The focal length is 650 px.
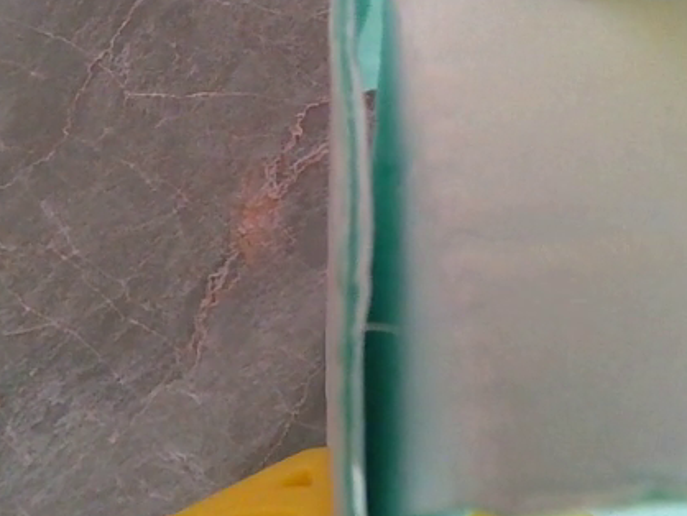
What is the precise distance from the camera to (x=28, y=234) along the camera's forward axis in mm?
140

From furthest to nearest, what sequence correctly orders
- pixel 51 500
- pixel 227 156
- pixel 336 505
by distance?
1. pixel 227 156
2. pixel 51 500
3. pixel 336 505

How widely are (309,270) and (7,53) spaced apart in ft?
0.299

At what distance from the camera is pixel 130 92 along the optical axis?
152 mm

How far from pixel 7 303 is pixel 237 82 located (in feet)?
0.232

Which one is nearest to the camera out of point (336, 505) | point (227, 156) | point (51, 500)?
point (336, 505)

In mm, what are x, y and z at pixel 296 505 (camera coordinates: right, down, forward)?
(-5, 28, 73)

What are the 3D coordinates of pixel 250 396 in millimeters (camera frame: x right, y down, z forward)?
(-19, 28, 132)

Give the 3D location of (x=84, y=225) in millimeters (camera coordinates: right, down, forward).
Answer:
(-56, -7, 141)

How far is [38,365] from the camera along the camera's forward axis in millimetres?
132

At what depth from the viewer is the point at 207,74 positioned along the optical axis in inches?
6.11

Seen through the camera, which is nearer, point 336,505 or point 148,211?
point 336,505

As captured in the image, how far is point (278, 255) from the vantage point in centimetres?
14.2

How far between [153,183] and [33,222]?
27mm

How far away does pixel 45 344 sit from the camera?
13.3cm

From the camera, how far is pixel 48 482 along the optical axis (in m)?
0.125

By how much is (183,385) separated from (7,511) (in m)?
0.039

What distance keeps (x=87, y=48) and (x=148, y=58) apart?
0.60 inches

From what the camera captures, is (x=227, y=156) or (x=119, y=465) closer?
(x=119, y=465)

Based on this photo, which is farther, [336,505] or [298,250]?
[298,250]

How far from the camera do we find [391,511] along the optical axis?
7.1 centimetres

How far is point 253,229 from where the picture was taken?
14.4 cm
